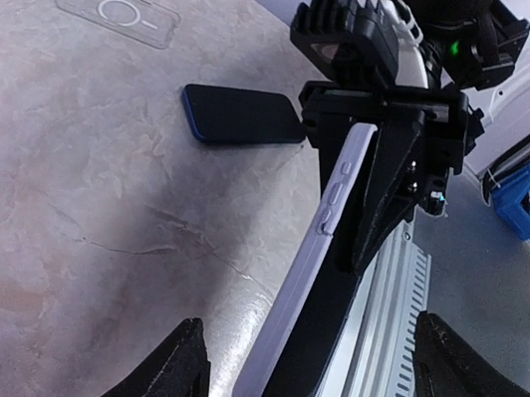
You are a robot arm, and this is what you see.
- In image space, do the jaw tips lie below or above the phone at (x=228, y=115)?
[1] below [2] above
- [1] below
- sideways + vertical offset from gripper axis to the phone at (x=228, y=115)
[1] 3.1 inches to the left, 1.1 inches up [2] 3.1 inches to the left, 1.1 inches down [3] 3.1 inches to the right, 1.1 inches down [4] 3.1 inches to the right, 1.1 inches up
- [2] 3.1 inches to the left, 1.1 inches down
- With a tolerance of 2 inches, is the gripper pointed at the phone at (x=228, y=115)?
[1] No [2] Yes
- [1] No
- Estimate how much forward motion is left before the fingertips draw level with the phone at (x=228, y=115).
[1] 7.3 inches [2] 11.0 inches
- [2] 11.0 inches
